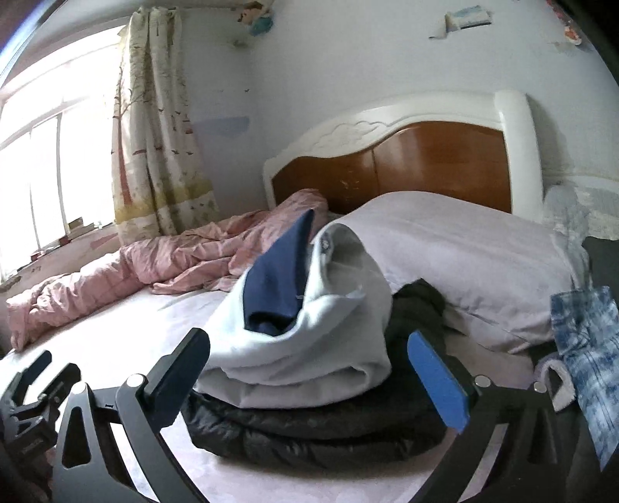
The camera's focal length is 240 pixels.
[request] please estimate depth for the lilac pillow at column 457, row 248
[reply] 33.6 centimetres.
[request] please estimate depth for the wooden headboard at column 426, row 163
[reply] 70.3 centimetres.
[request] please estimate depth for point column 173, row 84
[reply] 94.8 centimetres.
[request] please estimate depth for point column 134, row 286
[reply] 85.5 centimetres.
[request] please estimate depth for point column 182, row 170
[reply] 107.5 centimetres.
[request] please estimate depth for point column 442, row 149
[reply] 63.8 centimetres.
